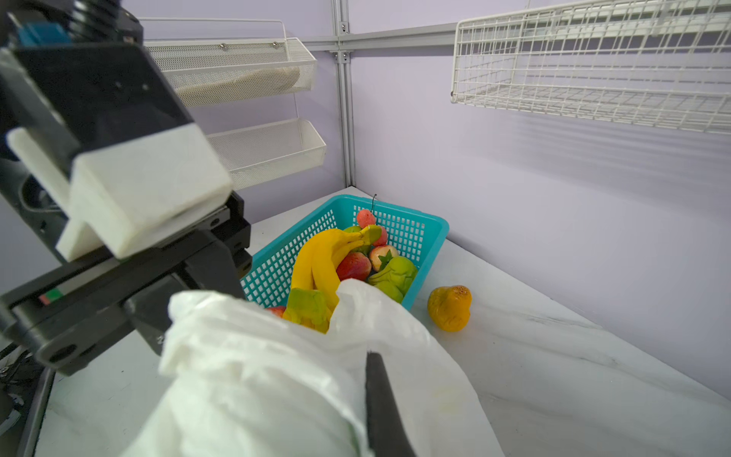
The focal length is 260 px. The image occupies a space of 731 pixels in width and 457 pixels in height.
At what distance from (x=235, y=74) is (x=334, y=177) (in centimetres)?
43.6

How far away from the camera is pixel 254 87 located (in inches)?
19.90

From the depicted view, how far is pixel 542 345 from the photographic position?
38.6 cm

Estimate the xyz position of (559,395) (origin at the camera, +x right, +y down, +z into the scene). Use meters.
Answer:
(0.258, 0.212, 0.332)

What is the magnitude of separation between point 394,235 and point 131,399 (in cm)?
47.5

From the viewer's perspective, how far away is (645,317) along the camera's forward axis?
0.376 m

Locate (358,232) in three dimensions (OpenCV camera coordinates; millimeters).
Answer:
(-5, 20, 492)

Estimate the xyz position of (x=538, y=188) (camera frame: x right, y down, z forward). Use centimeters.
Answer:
(30.4, -5.2, 43.8)

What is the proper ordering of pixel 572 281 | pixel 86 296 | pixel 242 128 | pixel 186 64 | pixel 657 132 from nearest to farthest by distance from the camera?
pixel 86 296 < pixel 657 132 < pixel 572 281 < pixel 186 64 < pixel 242 128

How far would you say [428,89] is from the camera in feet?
1.794

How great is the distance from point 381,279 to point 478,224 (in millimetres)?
253

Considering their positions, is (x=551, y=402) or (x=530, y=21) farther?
(x=530, y=21)

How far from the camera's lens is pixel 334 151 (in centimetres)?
83.4

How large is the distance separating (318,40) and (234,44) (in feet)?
0.690

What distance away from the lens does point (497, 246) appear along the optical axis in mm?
533

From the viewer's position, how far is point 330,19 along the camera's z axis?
67.2cm

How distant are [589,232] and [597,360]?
0.568 feet

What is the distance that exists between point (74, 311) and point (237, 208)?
8.0 cm

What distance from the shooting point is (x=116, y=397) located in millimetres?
354

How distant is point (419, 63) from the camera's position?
0.546 metres

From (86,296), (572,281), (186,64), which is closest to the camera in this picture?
(86,296)

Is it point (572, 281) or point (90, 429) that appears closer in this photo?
point (90, 429)

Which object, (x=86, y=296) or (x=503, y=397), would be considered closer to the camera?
(x=86, y=296)
